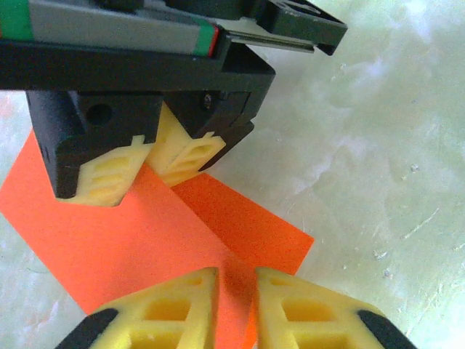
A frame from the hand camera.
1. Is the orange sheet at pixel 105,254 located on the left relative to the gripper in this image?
Yes
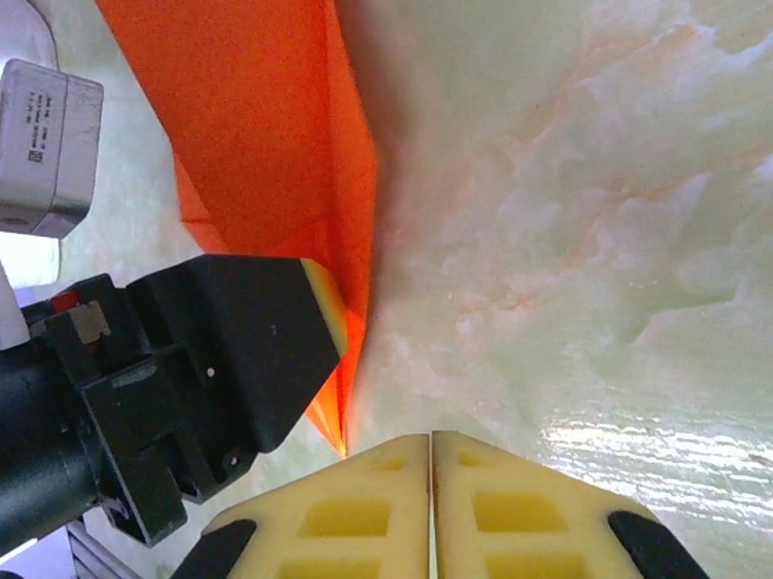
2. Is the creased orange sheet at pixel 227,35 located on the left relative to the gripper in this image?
Yes
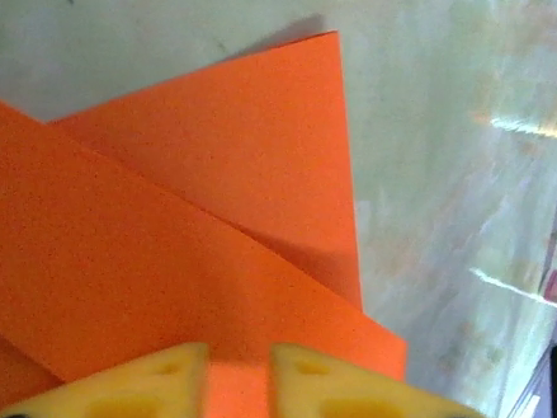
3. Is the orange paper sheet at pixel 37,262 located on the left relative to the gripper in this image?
Yes
